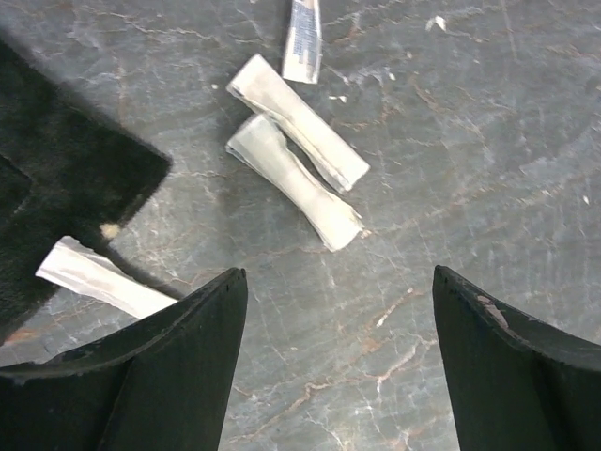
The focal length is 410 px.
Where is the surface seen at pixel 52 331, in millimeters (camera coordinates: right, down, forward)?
(-129, 55, 226)

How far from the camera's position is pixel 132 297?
21.8 cm

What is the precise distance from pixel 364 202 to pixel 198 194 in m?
0.09

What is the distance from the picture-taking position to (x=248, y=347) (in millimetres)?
245

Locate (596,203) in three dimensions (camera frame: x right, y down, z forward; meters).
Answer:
(0.209, -0.016, 0.264)

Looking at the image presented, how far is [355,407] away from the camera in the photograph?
26.5 centimetres

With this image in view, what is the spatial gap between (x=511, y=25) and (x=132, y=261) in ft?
0.84

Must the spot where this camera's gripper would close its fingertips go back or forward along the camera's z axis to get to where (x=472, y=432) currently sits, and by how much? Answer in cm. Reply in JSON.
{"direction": "back", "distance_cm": 4.9}

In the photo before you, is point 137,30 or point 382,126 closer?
point 137,30

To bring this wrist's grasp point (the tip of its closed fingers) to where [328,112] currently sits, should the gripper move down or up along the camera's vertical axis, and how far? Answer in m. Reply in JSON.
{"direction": "up", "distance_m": 0.082}

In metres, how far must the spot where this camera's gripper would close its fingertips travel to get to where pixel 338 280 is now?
0.10

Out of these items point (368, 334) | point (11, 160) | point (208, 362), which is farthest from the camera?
point (368, 334)

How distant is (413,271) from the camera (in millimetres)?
252

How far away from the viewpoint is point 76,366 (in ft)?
0.23

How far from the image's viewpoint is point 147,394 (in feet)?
0.25

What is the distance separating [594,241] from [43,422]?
0.33 metres

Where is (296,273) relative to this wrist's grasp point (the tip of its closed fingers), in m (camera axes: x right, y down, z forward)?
(-0.016, 0.009, 0.092)

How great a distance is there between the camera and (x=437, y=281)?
137 mm

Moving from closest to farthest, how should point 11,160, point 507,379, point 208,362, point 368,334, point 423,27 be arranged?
point 507,379, point 208,362, point 11,160, point 423,27, point 368,334

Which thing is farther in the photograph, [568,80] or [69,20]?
[568,80]

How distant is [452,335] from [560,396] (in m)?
0.06

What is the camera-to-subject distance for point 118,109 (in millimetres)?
210

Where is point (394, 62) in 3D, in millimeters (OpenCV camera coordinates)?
(54, -92, 225)

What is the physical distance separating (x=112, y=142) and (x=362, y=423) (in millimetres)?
226

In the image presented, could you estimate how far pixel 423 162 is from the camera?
0.783ft

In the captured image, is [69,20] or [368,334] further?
[368,334]
